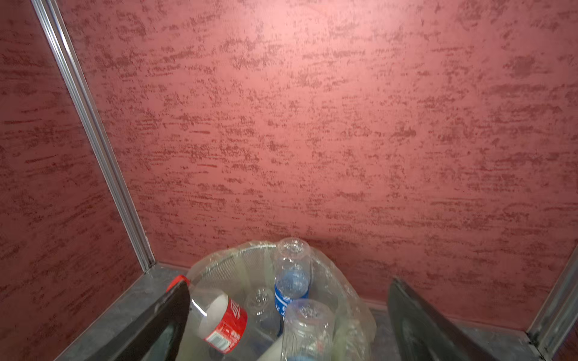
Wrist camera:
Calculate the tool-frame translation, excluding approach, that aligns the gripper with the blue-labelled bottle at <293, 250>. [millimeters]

right: 20 and down: 208

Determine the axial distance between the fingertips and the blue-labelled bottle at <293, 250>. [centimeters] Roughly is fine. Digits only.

23

